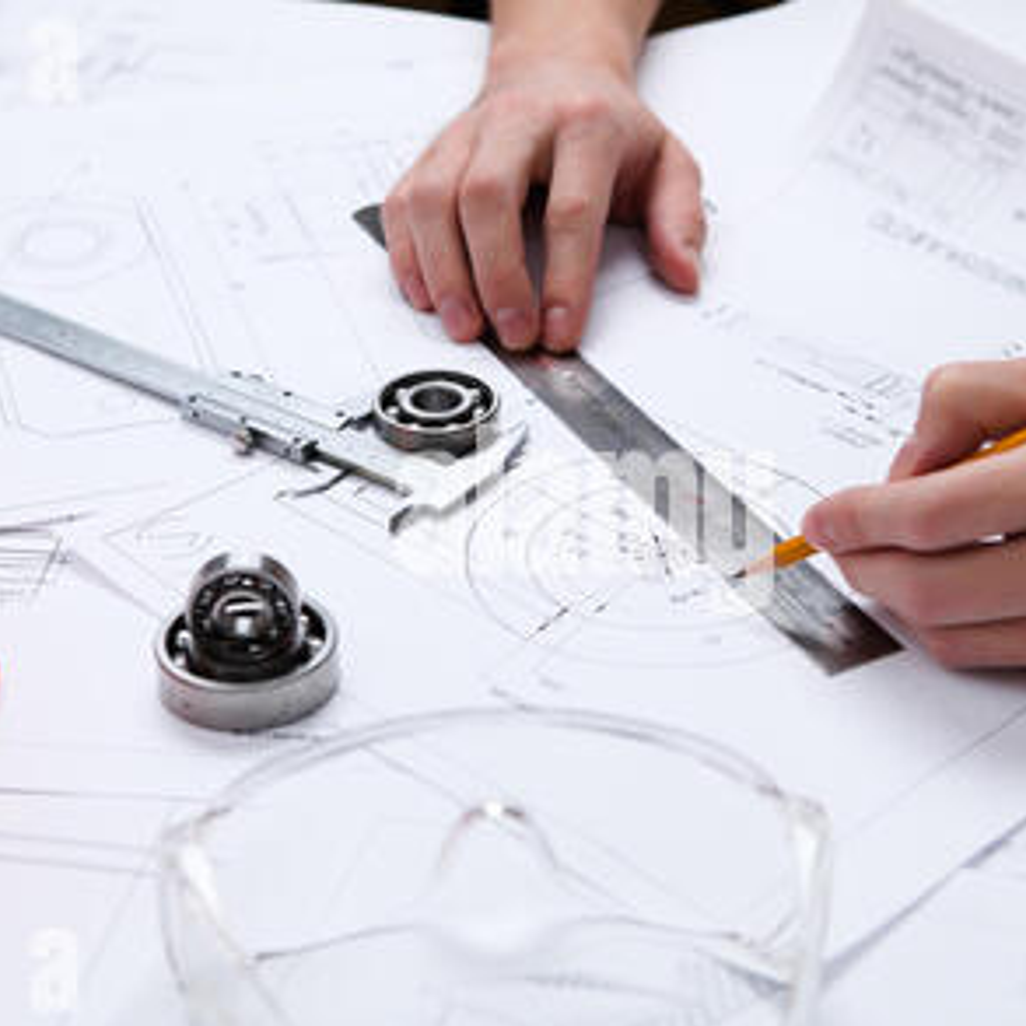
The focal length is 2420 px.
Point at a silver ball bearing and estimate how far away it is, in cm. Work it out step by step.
Pixel: (246, 649)
Opposite edges: (159, 677), (330, 621)
Apparent span = sqrt((330 - 159)^2 + (677 - 621)^2) = 180 px
Actual span ≈ 5.1 cm
Depth = focal length * actual span / apparent span = 2420 * 5.1 / 180 = 68.6 cm
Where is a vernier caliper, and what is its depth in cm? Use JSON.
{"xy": [243, 404], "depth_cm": 81.7}
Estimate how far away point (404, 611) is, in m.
0.73
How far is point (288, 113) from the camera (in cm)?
103.6
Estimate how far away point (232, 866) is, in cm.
62.0
